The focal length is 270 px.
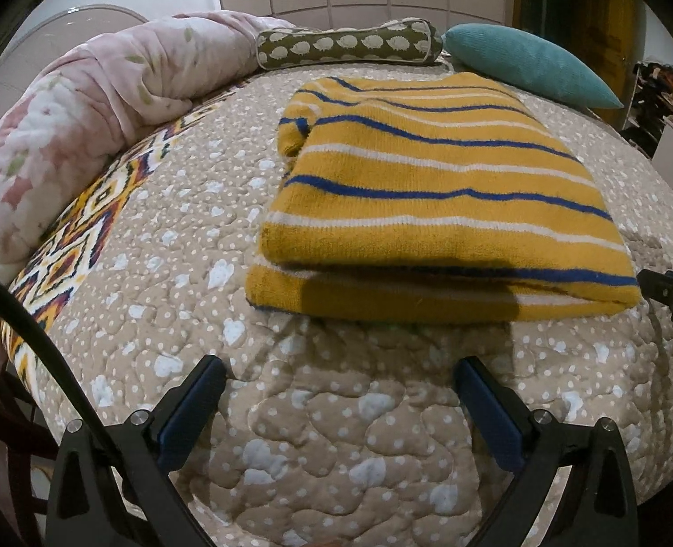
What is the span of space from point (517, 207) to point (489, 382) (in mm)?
73

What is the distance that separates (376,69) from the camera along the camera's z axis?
411 mm

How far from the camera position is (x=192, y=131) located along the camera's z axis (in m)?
0.288

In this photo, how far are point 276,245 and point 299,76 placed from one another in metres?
0.491

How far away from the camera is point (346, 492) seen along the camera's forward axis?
7.3 centimetres

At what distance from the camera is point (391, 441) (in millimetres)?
83

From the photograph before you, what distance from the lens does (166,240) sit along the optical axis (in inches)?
6.26

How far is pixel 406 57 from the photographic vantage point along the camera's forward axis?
1.337ft

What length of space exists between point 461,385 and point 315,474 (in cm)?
6.4

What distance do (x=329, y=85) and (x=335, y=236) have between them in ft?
0.576

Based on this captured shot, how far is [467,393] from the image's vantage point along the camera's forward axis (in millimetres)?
87

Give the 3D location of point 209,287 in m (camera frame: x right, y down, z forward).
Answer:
(-0.066, 0.007, 0.131)

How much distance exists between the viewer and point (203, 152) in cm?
23.7

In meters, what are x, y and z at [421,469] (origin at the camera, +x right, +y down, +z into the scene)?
(0.030, 0.069, 0.075)

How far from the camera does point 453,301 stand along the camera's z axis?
10.2 centimetres

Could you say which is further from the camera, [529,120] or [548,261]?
[529,120]

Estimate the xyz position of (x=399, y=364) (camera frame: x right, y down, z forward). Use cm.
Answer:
(2.5, 3.6, 10.2)

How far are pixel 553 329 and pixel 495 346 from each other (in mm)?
36

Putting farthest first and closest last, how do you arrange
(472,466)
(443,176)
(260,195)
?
(260,195) → (443,176) → (472,466)

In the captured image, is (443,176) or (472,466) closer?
(472,466)

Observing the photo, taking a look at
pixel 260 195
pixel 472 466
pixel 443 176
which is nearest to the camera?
pixel 472 466

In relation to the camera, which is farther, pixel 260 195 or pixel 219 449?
pixel 260 195

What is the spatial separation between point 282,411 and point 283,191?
3.30 inches
